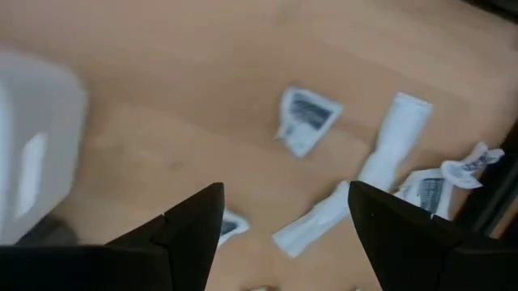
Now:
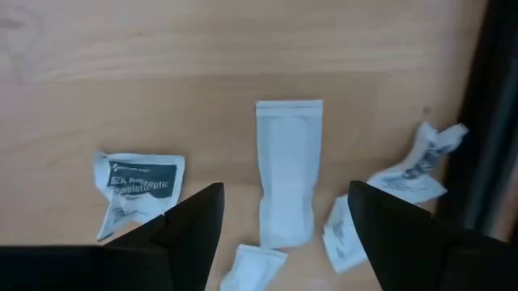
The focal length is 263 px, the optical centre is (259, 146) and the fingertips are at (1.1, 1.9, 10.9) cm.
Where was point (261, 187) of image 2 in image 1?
[374, 147]
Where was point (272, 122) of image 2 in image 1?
[401, 108]
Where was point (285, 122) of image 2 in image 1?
[408, 110]
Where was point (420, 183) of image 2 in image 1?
[469, 176]
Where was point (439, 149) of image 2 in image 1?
[488, 158]
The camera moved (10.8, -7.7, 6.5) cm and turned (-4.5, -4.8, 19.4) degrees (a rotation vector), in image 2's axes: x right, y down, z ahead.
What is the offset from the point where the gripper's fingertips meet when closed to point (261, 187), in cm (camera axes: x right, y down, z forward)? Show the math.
In image 1: (374, 147)
Lens distortion: small
With the camera's turn undone = (374, 147) rotated by (4.5, 4.8, -19.4) degrees = (392, 82)
Shift in x = 392 − 261 = 131 px
Pixels from centre = 392 − 259 = 133 px
Depth = (focal length × move right − pixels from centre × move ahead) ÷ shift = (263 × 10.8 − 133 × 6.5) ÷ 131 = (2840.4 − 864.5) ÷ 131 = 1975.9 ÷ 131 = 15.1 cm
Right of the camera = (x − centre x) × depth ÷ focal length = (261 − 259) × 15.1 ÷ 263 = 0.1 cm
Down from the camera = (y − centre y) × depth ÷ focal length = (187 − 146) × 15.1 ÷ 263 = 2.4 cm
Offset = (right, down, depth) − fingertips = (0.1, 2.4, 15.1) − (1.1, 1.9, 10.9) = (-1.0, 0.5, 4.2) cm
Would the fingertips close on that exact spot? no
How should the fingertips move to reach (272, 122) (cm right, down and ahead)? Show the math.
In image 1: (401, 108)
Lens distortion: small
With the camera's turn undone = (401, 108) rotated by (4.5, 4.8, -19.4) degrees = (408, 32)
Shift in x = 408 − 272 = 136 px
Pixels from centre = 408 − 259 = 149 px
Depth = (focal length × move right − pixels from centre × move ahead) ÷ shift = (263 × 10.8 − 149 × 6.5) ÷ 136 = (2840.4 − 968.5) ÷ 136 = 1871.9 ÷ 136 = 13.8 cm
Right of the camera = (x − centre x) × depth ÷ focal length = (272 − 259) × 13.8 ÷ 263 = 0.7 cm
Down from the camera = (y − centre y) × depth ÷ focal length = (122 − 146) × 13.8 ÷ 263 = -1.3 cm
Offset = (right, down, depth) − fingertips = (0.7, -1.3, 13.8) − (1.1, 1.9, 10.9) = (-0.4, -3.2, 2.9) cm
Would the fingertips close on that exact spot? no
